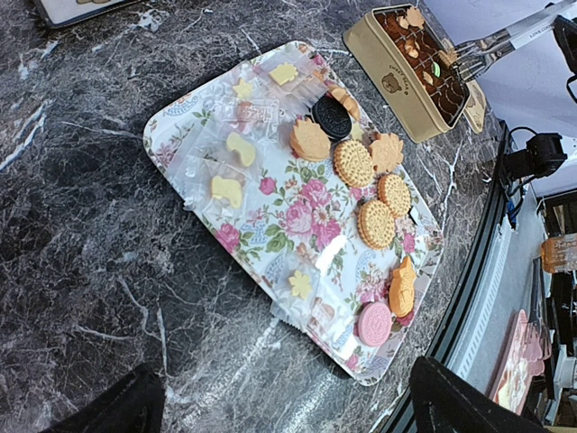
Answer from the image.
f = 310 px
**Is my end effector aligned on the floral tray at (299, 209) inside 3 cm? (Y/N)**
Y

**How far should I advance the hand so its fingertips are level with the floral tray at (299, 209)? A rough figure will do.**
approx. 18 cm

